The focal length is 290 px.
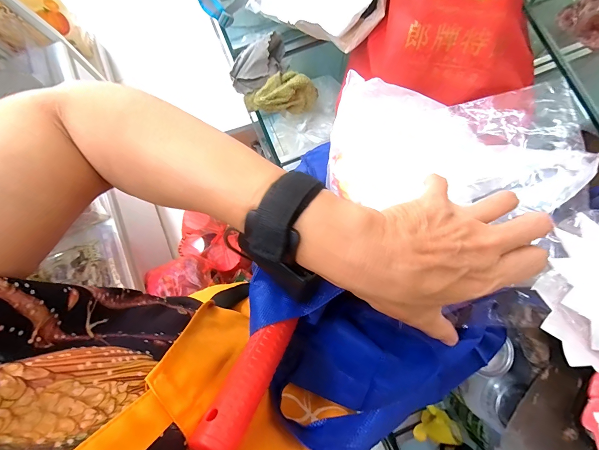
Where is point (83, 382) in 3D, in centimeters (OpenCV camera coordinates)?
(-10.6, 7.7, 14.1)

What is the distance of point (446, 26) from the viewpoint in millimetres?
334

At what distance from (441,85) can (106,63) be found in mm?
1583

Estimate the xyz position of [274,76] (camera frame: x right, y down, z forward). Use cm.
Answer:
(-4.3, -25.5, 49.5)

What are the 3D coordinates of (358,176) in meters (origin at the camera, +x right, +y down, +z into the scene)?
(0.059, -0.049, 0.289)

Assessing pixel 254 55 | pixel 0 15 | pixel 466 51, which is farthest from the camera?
pixel 0 15

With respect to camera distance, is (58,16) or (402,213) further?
(58,16)

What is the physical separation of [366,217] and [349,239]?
0.061 ft

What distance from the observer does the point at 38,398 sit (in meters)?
0.128

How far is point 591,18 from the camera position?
31.9cm

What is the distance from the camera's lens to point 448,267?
0.181 meters

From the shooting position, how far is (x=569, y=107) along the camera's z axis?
0.229 metres

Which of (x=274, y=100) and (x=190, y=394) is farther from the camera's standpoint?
(x=274, y=100)

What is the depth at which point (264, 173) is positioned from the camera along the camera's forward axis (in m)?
0.175

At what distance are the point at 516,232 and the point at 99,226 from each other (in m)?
1.067

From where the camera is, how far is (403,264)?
17.5 cm

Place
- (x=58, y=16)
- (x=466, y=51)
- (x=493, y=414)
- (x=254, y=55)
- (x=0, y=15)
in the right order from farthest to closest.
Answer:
(x=58, y=16)
(x=0, y=15)
(x=254, y=55)
(x=466, y=51)
(x=493, y=414)

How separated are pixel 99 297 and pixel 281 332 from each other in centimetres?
13.0

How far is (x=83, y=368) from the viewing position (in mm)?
143

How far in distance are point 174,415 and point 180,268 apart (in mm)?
844

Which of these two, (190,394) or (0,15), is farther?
(0,15)

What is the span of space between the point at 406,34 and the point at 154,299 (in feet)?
1.306

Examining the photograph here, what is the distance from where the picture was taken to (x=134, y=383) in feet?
0.518
